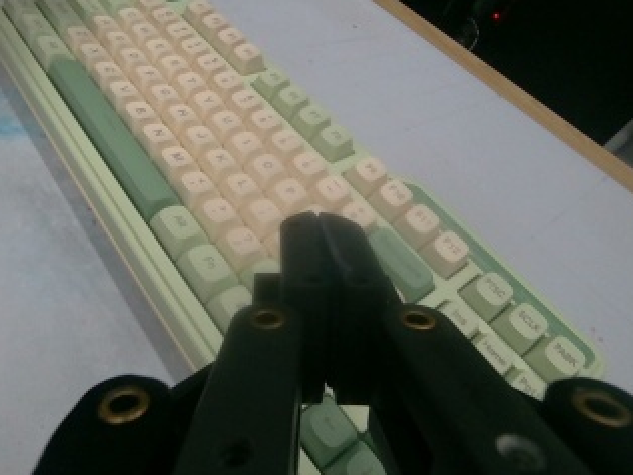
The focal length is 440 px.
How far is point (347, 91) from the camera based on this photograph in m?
0.354

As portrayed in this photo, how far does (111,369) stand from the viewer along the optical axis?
163mm

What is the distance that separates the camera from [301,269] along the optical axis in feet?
0.289

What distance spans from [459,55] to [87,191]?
46.4 cm

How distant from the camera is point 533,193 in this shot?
0.341m

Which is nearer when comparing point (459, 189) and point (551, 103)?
point (459, 189)

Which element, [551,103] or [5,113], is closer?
[5,113]

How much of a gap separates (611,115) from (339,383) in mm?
1737

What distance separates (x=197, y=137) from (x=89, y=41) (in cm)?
9.9

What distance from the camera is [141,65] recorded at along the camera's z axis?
0.798 ft

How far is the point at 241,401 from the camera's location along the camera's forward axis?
0.183 ft

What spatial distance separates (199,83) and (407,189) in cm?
13.1

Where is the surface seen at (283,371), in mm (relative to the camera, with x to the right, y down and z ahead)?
(-5, 19, 62)

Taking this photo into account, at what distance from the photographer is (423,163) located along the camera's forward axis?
0.322 metres

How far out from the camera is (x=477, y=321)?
19.4cm

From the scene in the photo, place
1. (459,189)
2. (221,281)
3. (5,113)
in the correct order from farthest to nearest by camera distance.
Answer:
(459,189), (5,113), (221,281)

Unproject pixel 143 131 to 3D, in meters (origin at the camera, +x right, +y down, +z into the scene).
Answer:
(-0.085, -0.052, 0.208)

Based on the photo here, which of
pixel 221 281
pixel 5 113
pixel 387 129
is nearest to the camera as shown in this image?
pixel 221 281

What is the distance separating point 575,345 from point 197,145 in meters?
0.203

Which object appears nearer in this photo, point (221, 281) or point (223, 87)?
point (221, 281)

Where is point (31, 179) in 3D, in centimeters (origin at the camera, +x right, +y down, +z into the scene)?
(-14.2, -2.9, 20.5)

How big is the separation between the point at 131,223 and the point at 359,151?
13.2 centimetres

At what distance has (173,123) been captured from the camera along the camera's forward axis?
0.222m
